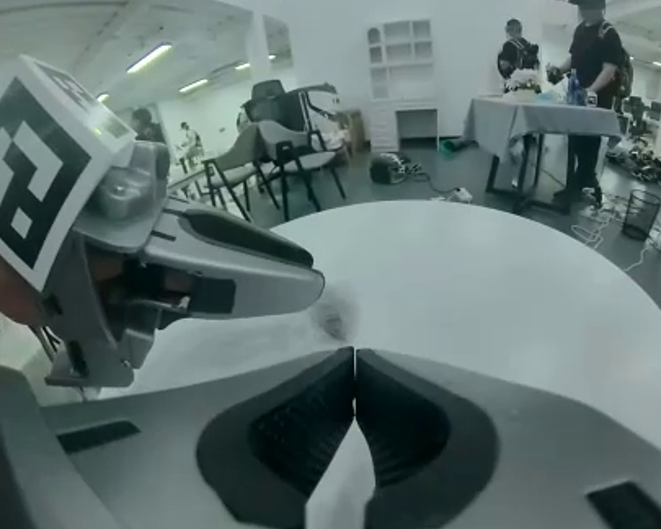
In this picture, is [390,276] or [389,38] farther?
[389,38]

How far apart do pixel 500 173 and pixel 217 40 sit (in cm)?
531.8

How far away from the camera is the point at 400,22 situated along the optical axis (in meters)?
2.566

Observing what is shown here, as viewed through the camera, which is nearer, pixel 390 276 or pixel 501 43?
pixel 390 276

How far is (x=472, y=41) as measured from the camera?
2.464 metres

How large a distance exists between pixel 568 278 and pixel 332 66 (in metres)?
4.587

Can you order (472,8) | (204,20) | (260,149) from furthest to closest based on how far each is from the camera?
(204,20) > (472,8) > (260,149)

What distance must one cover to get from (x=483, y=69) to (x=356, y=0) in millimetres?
2315

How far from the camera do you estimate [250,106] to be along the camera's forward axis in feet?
7.048

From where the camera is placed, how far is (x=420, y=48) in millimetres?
2746

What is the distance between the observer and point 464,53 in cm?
260.5

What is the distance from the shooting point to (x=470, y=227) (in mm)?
292

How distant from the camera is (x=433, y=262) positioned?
0.916 feet

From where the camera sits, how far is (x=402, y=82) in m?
3.174

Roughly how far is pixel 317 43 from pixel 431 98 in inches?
86.24

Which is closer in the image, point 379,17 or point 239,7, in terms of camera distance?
point 239,7

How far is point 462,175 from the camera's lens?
2.250m

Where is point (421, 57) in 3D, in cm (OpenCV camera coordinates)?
(136.5, -313.0, 283.1)

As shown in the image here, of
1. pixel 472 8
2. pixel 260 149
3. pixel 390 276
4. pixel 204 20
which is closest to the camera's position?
pixel 390 276

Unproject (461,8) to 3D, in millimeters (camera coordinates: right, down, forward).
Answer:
(1895, -3746, 2200)

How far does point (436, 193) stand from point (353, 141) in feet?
7.112

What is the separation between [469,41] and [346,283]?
14.729ft

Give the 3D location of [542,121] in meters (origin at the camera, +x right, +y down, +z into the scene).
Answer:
(1.120, -0.723, 0.897)
